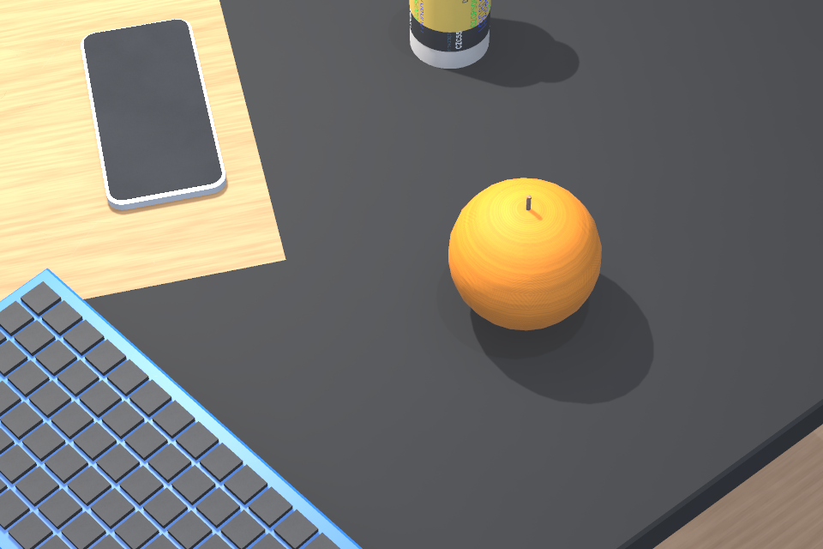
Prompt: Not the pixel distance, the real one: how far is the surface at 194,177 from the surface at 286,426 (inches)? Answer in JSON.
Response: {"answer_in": 7.1}

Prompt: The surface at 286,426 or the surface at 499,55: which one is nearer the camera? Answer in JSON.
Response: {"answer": "surface at 286,426"}

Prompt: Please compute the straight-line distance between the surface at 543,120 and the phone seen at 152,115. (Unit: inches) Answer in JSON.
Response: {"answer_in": 9.5}

